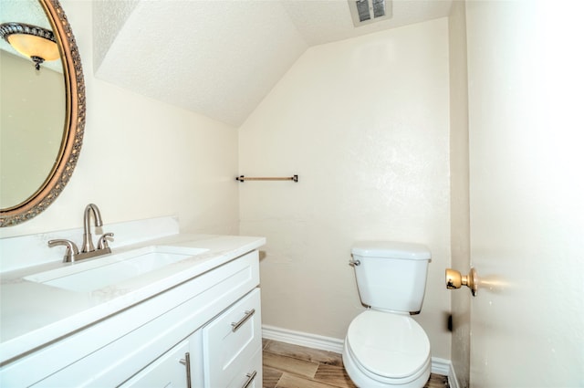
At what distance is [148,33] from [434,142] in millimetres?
1610

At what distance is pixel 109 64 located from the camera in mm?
1086

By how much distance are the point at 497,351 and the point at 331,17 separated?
1753 mm

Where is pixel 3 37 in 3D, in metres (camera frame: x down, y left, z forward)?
(-0.49, 0.91, 0.83)

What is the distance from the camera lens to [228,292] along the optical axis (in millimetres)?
1024

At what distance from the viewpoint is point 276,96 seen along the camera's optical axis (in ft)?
6.55

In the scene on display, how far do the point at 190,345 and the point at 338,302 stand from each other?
125 centimetres

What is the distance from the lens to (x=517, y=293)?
0.43 meters

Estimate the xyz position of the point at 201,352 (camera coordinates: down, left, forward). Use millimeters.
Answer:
(534, 305, 888)

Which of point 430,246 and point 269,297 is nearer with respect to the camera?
point 430,246

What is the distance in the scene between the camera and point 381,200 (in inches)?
68.9

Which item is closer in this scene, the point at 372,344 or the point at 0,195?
the point at 0,195

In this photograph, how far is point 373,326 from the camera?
1355 millimetres

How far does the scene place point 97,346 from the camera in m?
0.59

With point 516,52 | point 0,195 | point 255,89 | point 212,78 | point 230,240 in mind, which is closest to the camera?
point 516,52

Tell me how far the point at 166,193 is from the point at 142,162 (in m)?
0.20

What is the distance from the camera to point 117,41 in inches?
40.8

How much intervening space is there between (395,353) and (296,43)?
1.89m

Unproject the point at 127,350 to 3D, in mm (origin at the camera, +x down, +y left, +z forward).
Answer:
(384, 406, 650)

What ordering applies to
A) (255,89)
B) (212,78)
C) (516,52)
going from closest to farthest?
1. (516,52)
2. (212,78)
3. (255,89)

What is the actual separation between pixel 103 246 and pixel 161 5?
3.17 feet

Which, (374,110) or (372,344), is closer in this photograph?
(372,344)

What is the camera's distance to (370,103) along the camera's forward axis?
5.81 feet
